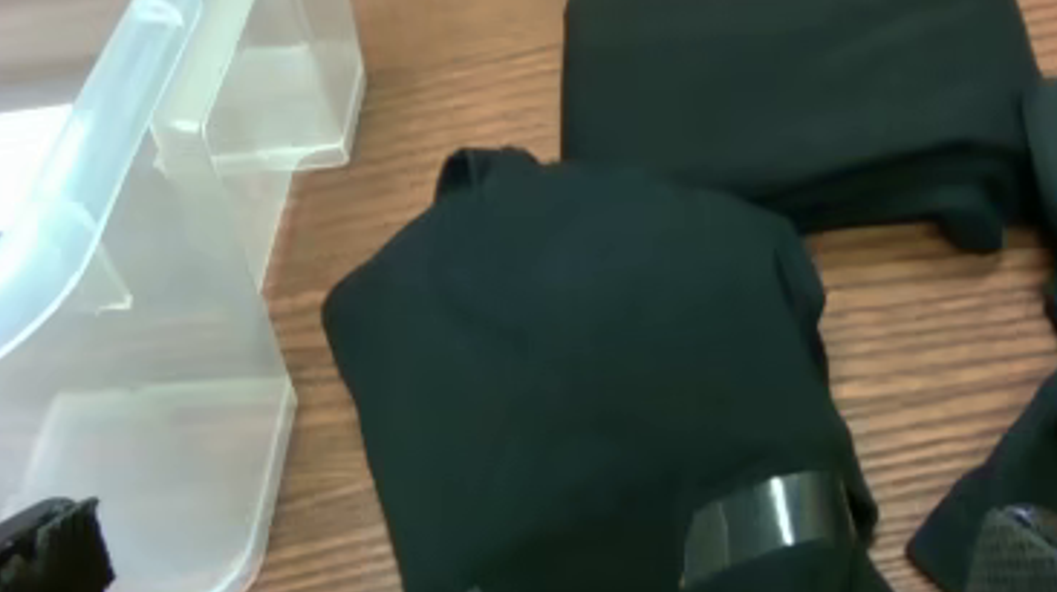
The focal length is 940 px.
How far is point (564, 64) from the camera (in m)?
0.313
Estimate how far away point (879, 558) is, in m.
0.224
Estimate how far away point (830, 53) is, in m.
0.291
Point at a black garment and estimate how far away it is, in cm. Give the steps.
Position in the image: (798, 56)
Endpoints: (568, 16), (1021, 25)
Apparent size = sqrt((1021 - 568)**2 + (25 - 16)**2) = 453 px
Real size ~ 14.6 cm
Distance = focal length * real size / apparent size = 940 * 14.6 / 453 = 30.3 cm
